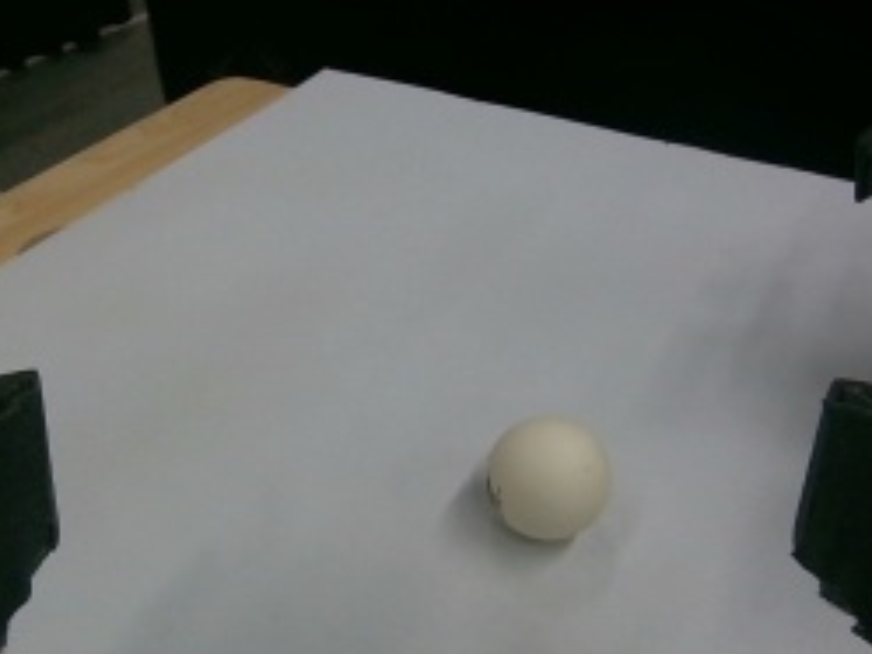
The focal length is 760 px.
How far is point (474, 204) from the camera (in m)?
0.417
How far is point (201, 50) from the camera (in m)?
1.375
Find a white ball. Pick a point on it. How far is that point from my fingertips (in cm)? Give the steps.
Where the fingertips would meet: pixel (418, 425), depth ≈ 11.4 cm
White ball: pixel (548, 459), depth ≈ 23.4 cm
Ahead = object depth − fingertip depth = 23.4 − 11.4 = 12.0 cm
Right of the fingertips ≈ 5.0 cm
Down from the fingertips ≈ 1.9 cm
Total distance = √(ahead² + right² + down²) = √(12.0² + 5.0² + 1.9²) = 13.1 cm
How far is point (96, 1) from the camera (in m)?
2.418
